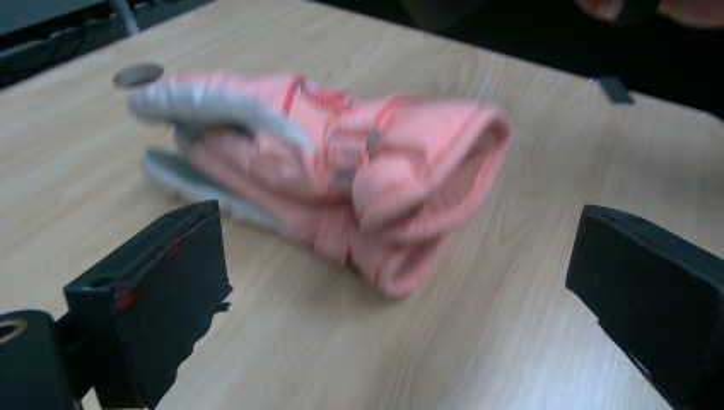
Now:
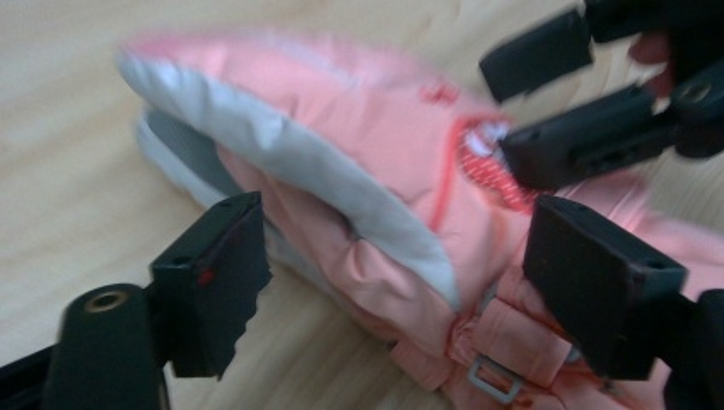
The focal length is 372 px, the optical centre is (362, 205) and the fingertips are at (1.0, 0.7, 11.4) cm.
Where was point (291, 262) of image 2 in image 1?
[245, 214]
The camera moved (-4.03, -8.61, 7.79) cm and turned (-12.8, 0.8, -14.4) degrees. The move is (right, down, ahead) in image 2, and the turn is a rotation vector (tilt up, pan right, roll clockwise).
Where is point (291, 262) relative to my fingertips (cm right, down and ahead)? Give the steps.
Same point in image 1: (245, 214)
Lens distortion: small
With the camera's turn undone = (245, 214) rotated by (12.8, -0.8, 14.4) degrees = (248, 99)
Shift in y = 99 - 262 = -163 px
Pixels from centre = 99 - 205 = -106 px
Depth = (focal length * move down - pixels from centre * move ahead) / shift = (372 * (-8.61) - (-106) * 7.79) / (-163) = (-3202.92 - (-825.74)) / (-163) = -2377.18 / (-163) = 14.6 cm
Right of the camera = (x - centre x) * depth / focal length = (291 - 362) * 14.6 / 372 = -2.8 cm
Down from the camera = (y - centre y) * depth / focal length = (262 - 205) * 14.6 / 372 = 2.2 cm
Offset = (right, down, depth) - fingertips = (-2.8, 2.2, 14.6) - (1.0, 0.7, 11.4) = (-3.8, 1.5, 3.2) cm
Would closing now pinch that exact spot? no
